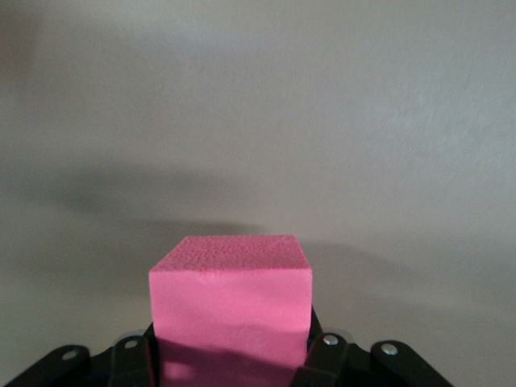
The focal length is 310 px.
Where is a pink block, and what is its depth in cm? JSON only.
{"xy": [231, 296], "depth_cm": 11.0}
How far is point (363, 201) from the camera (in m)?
0.220
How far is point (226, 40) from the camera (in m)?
0.215
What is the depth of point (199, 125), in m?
0.225
